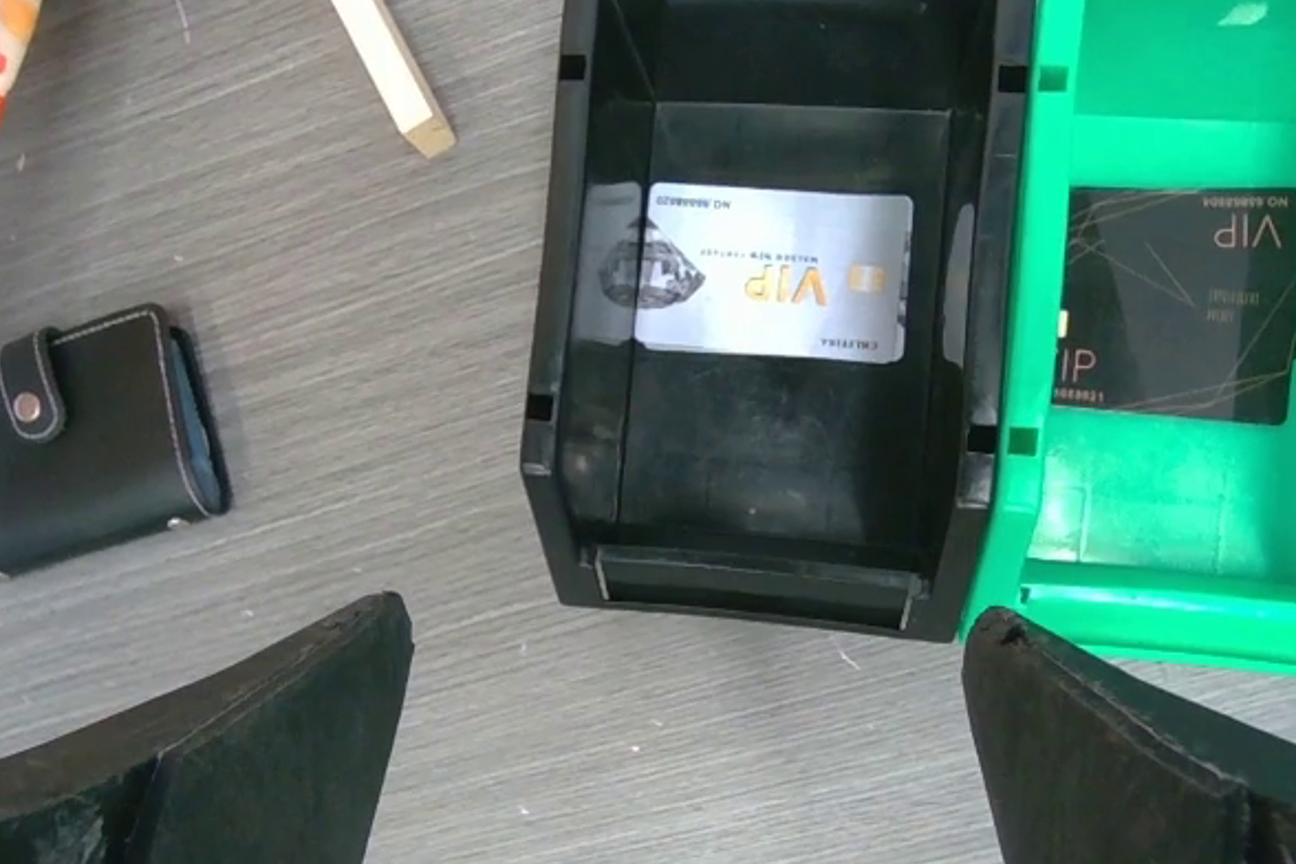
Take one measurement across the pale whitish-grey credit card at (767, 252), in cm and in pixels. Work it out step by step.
Real size ≈ 5.4 cm
Edges: (761, 354), (771, 191)
Size in pixels = √((771 − 761)² + (354 − 191)²) = 163 px
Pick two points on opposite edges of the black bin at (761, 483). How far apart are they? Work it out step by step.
Real size ≈ 11.8 cm
Edges: (544, 264), (1007, 308)
Size in pixels = √((1007 − 544)² + (308 − 264)²) = 465 px
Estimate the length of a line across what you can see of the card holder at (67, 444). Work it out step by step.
Real size ≈ 7.7 cm
Edges: (28, 336), (92, 549)
Size in pixels = √((92 − 28)² + (549 − 336)²) = 222 px
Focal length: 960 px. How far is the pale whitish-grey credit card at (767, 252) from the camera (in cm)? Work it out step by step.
Distance = focal length × real size ÷ size in pixels = 960 × 5.4 ÷ 163 = 31.8 cm
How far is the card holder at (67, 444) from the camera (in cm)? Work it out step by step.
Distance = focal length × real size ÷ size in pixels = 960 × 7.7 ÷ 222 = 33.3 cm
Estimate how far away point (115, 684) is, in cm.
34.6
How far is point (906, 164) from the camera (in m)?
0.309
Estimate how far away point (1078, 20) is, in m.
0.232
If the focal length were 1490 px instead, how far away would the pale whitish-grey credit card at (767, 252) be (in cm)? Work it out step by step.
Distance = focal length × real size ÷ size in pixels = 1490 × 5.4 ÷ 163 = 49.4 cm
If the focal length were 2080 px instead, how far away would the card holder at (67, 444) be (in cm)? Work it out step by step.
Distance = focal length × real size ÷ size in pixels = 2080 × 7.7 ÷ 222 = 72.1 cm
